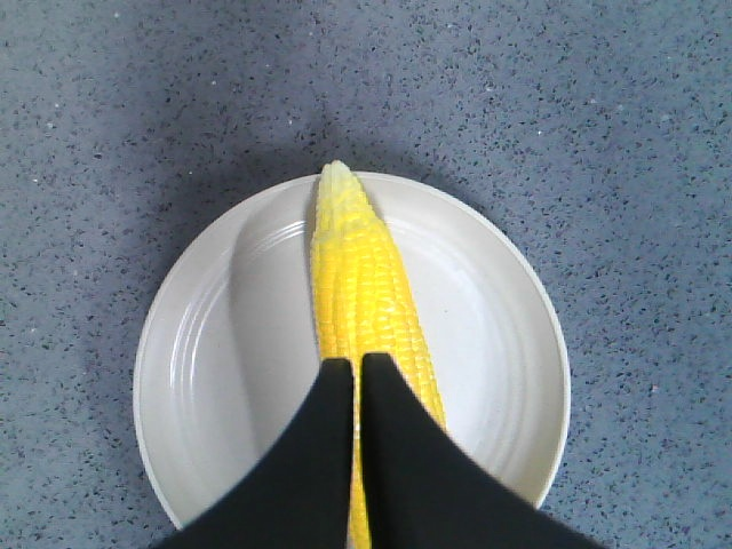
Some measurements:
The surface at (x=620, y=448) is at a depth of 287 mm.
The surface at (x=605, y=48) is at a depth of 306 mm.
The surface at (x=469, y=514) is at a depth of 65 mm.
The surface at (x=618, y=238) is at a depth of 296 mm.
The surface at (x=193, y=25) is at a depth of 305 mm.
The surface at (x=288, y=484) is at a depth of 72 mm.
